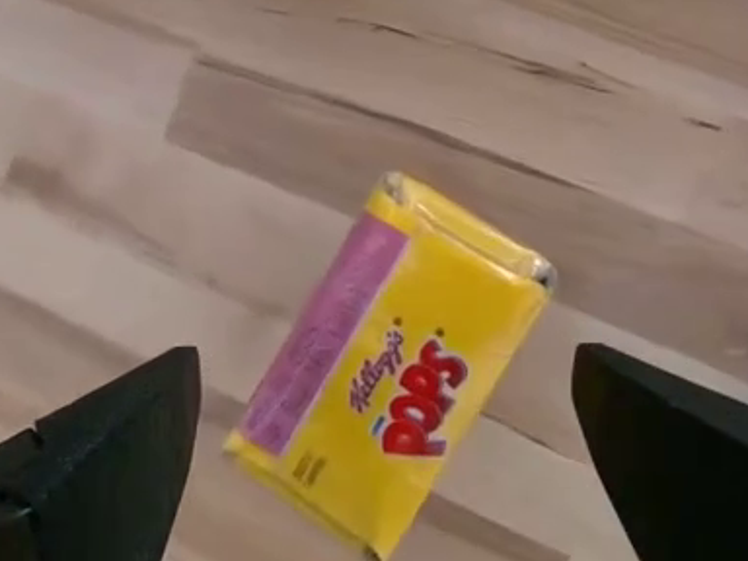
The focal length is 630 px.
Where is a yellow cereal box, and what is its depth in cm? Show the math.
Location: (427, 300)
Opposite edges: (303, 506), (476, 219)
Span in the image = √((476 - 303)² + (506 - 219)²) = 335 px
True span ≈ 7.0 cm
Distance = focal length × true span / span in the image = 630 × 7.0 / 335 = 13.2 cm
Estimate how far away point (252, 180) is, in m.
0.260
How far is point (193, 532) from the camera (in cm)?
26.8
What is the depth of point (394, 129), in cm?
24.9
